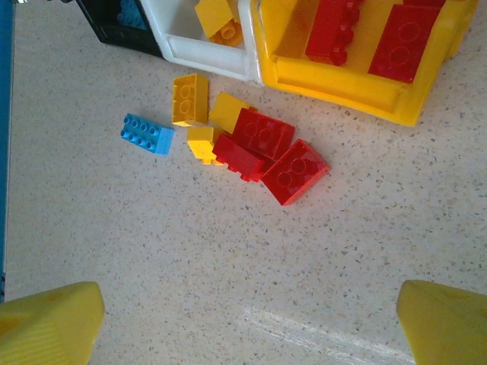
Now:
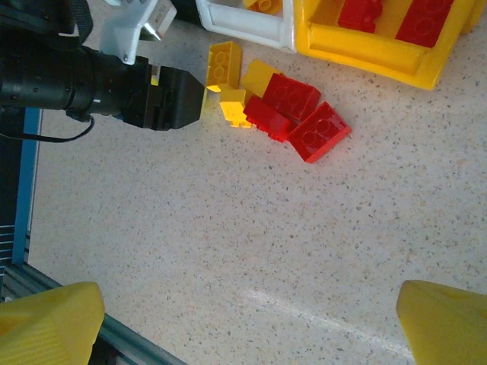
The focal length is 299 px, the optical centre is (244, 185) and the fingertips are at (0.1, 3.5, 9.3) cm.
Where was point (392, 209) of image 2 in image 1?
[380, 254]
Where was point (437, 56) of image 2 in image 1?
[416, 92]
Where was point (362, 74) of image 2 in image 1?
[337, 106]
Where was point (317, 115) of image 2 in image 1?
[292, 153]
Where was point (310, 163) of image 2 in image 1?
[289, 205]
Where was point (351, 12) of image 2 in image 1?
[320, 42]
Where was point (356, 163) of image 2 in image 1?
[338, 203]
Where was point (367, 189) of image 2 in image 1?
[352, 232]
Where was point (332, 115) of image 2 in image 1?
[309, 153]
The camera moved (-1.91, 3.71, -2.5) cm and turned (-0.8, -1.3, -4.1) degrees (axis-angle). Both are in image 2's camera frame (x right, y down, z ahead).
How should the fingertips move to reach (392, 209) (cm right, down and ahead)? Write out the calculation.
Same point in image 1: (380, 254)
Lens distortion: small
Without the rotation = (380, 254) rotated by (0.8, 1.3, 4.1) degrees = (383, 260)
Disparity in y = 260 - 209 = 51 px
Pixels from centre = 260 - 185 = 75 px
Depth = (focal length * move down - pixels from centre * move ahead) / disparity = (299 * 3.71 - 75 * (-2.5)) / 51 = (1109.29 - (-187.5)) / 51 = 1296.79 / 51 = 25.4 cm
Right of the camera = (x - centre x) * depth / focal length = (392 - 244) * 25.4 / 299 = 12.6 cm
Down from the camera = (y - centre y) * depth / focal length = (209 - 185) * 25.4 / 299 = 2.0 cm
From the fingertips = (right, down, depth) - fingertips = (12.6, 2.0, 25.4) - (0.1, 3.5, 9.3) = (12.5, -1.5, 16.1) cm
If I closed now, would that point be between the fingertips? no
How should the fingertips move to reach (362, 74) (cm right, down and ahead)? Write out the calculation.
Same point in image 1: (337, 106)
Lens distortion: small
Without the rotation = (337, 106) rotated by (0.8, 1.3, 4.1) degrees = (350, 108)
Disparity in y = 108 - 74 = 34 px
Pixels from centre = 108 - 185 = -77 px
Depth = (focal length * move down - pixels from centre * move ahead) / disparity = (299 * 3.71 - (-77) * (-2.5)) / 34 = (1109.29 - 192.5) / 34 = 916.79 / 34 = 27.0 cm
Right of the camera ≈ 10.8 cm
Down from the camera ≈ -10.1 cm
From the fingertips = (right, down, depth) - fingertips = (10.8, -10.1, 27.0) - (0.1, 3.5, 9.3) = (10.7, -13.6, 17.7) cm
If I closed now, would that point be between the fingertips? no
